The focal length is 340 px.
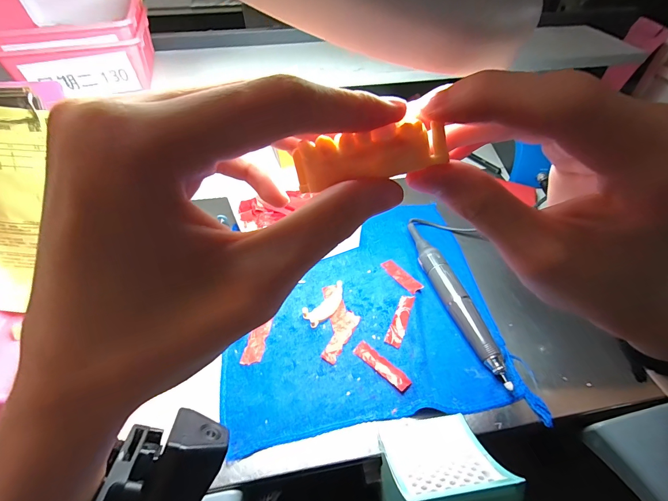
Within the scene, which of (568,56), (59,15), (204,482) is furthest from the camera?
(568,56)

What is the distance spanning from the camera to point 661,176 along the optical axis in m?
0.10

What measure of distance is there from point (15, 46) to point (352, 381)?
1.633ft

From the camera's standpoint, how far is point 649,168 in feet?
0.34

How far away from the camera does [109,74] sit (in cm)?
39.9

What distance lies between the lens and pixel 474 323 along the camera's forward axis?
1.084ft

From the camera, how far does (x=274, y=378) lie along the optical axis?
1.043ft

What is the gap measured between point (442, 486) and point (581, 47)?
784mm

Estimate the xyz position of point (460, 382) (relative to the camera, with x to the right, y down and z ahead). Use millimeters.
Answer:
(119, 124, 316)

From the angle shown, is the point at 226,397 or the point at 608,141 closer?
the point at 608,141

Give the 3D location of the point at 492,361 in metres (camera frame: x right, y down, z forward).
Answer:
(0.148, 0.104, 0.313)

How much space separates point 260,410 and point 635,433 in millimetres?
323

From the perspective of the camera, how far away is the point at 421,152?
0.409ft

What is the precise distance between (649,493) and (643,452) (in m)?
0.03

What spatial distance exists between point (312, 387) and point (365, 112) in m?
0.27

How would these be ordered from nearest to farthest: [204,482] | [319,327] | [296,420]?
[204,482] < [296,420] < [319,327]

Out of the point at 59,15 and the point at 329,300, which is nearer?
the point at 329,300

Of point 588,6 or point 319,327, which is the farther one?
point 588,6

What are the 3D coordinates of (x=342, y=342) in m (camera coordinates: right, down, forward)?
(0.008, 0.093, 0.340)

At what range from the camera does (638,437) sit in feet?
0.93

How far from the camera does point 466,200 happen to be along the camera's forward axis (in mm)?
132

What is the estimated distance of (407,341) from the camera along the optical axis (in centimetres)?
33.7
